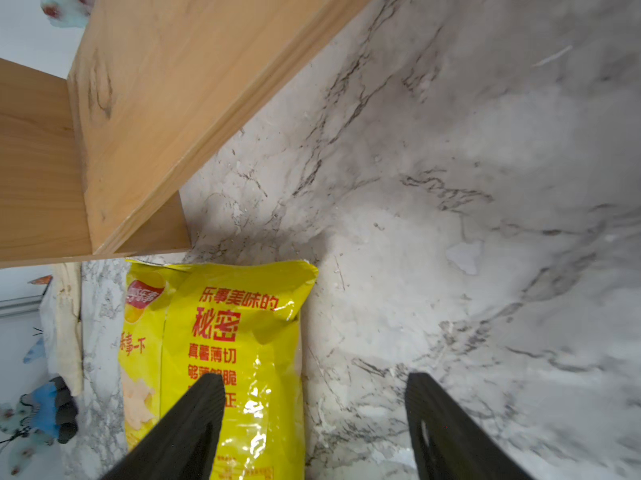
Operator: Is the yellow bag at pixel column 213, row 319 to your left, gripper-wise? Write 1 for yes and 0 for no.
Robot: 1
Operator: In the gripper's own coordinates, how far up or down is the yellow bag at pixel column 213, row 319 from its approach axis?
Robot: The gripper should go 2.1 centimetres down.
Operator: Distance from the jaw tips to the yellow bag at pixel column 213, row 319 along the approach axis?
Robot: 5.7 centimetres in the pointing direction.
